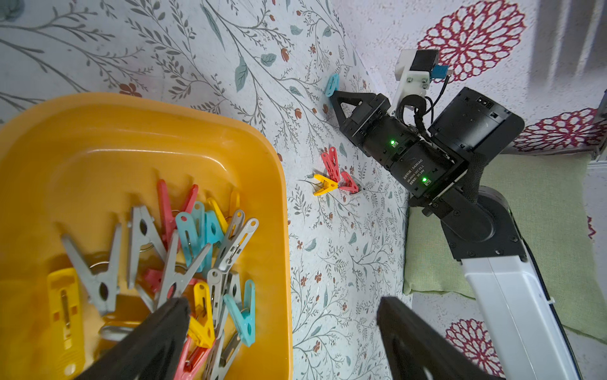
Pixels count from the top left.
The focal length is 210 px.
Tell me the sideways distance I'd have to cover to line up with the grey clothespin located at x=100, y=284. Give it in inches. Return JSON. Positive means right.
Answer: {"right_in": -4.9}
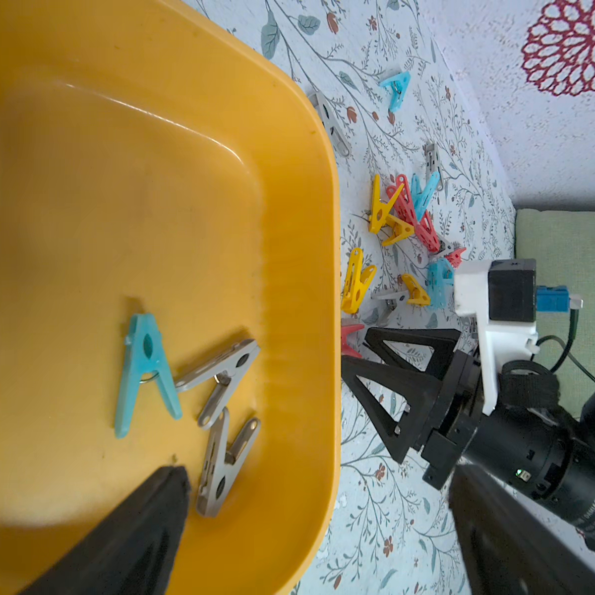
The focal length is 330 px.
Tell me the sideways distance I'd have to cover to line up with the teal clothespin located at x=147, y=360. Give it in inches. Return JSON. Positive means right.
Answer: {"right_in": -3.5}
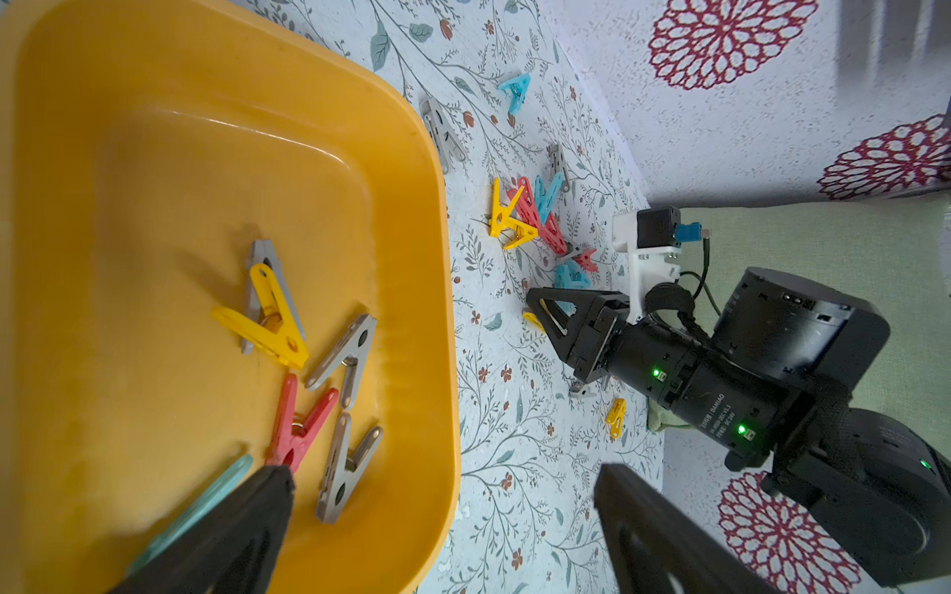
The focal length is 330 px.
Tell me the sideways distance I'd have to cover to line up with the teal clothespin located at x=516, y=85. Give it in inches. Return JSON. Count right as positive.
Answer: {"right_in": 2.9}
